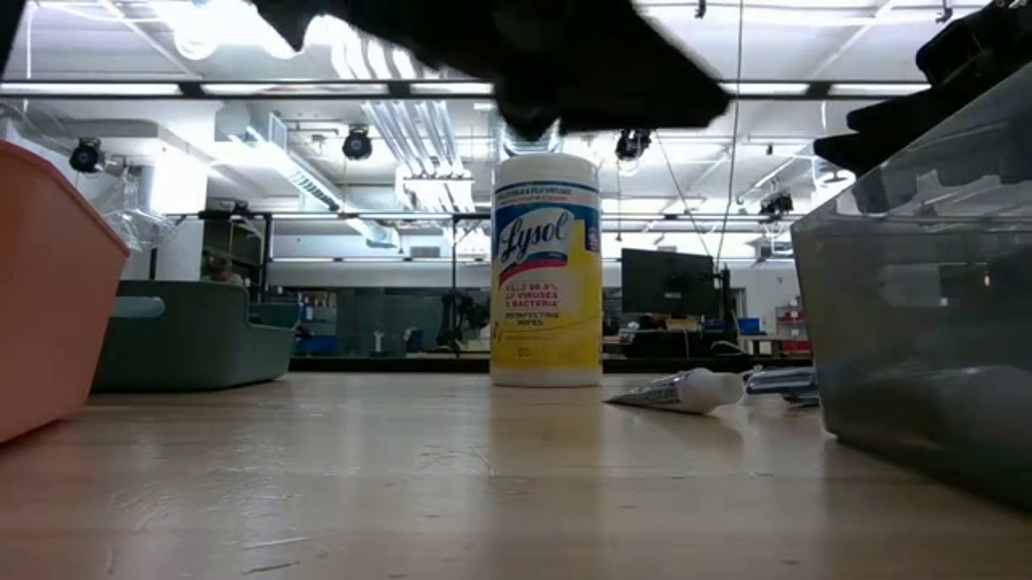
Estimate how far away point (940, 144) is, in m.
0.332
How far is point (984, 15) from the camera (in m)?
0.356
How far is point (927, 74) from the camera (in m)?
0.398
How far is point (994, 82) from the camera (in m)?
0.313
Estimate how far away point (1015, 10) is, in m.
0.336
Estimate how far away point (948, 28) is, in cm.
36.7
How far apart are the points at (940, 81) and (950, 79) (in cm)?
7.2
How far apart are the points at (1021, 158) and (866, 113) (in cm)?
11.1
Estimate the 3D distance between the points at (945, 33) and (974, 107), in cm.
8.7
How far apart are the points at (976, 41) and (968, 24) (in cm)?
1.2
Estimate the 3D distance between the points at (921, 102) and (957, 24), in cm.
8.5
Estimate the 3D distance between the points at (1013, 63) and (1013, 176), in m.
0.079
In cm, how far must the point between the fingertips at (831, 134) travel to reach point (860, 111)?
2.6
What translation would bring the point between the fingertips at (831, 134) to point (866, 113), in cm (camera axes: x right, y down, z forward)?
0.8, -0.6, -2.6
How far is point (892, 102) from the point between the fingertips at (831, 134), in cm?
3.9
